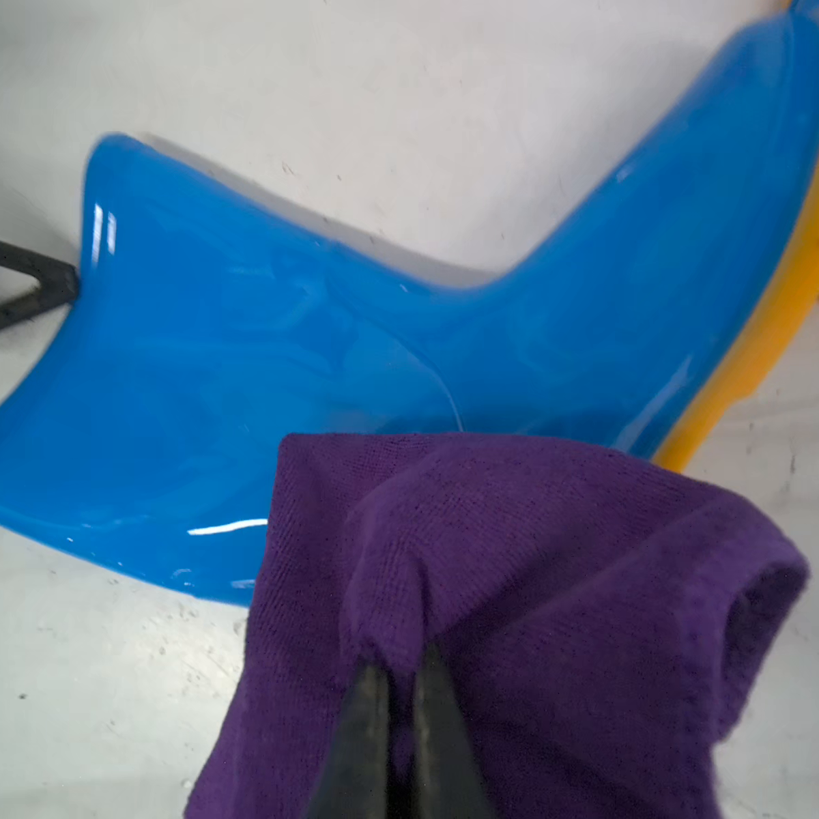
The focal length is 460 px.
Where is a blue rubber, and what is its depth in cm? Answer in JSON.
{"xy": [238, 334], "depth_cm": 21.2}
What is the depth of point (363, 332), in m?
0.207
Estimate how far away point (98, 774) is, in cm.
19.7
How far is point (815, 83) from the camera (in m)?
0.130
